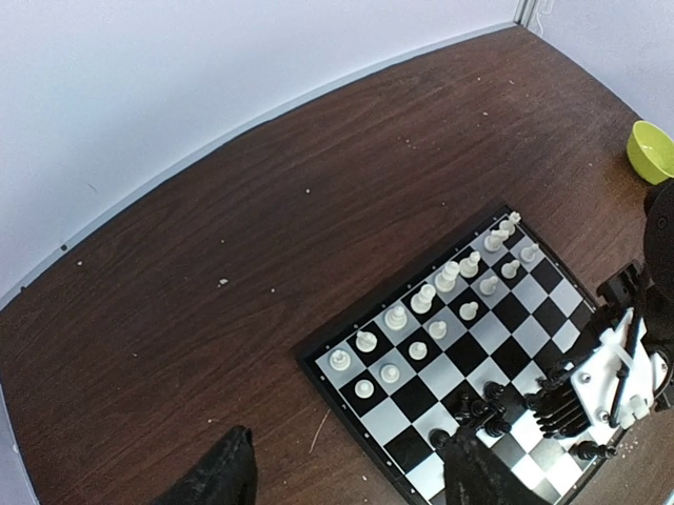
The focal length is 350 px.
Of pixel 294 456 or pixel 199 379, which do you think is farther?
pixel 199 379

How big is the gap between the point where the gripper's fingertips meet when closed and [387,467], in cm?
21.3

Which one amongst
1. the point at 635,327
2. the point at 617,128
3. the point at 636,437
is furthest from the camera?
the point at 617,128

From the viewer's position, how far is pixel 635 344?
16.6 centimetres

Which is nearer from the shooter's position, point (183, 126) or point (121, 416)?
point (121, 416)

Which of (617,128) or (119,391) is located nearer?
(119,391)

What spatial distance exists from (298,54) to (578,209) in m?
0.424

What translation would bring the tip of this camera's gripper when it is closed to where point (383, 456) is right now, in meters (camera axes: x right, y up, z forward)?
(0.030, -0.111, 0.176)

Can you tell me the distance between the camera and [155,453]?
0.917 feet

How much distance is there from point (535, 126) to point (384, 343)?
38.8 cm

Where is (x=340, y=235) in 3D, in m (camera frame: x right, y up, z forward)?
(-0.006, 0.029, 0.373)

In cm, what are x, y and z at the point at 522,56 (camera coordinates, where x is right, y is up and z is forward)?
(32.5, 38.1, 52.6)

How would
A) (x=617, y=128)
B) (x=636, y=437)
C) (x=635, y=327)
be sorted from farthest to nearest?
(x=617, y=128), (x=636, y=437), (x=635, y=327)

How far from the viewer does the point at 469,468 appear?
7.3 cm

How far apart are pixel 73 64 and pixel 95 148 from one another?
113mm

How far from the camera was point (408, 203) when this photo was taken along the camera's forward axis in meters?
0.389

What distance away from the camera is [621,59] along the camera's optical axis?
482mm

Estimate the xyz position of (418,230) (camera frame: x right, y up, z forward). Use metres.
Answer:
(0.077, 0.034, 0.375)

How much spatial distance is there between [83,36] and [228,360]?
0.362 metres

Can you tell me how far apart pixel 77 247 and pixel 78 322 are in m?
0.106

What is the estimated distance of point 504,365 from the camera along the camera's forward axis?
0.297 meters

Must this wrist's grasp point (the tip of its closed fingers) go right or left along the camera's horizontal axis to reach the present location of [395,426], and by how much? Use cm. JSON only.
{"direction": "right", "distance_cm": 4.0}

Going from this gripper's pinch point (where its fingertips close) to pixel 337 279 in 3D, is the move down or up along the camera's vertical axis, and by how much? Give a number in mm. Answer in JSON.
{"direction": "up", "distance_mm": 36}

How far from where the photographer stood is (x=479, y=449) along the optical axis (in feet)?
0.244

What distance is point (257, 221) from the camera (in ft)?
1.255

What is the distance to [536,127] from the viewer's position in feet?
1.458

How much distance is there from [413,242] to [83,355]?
394mm
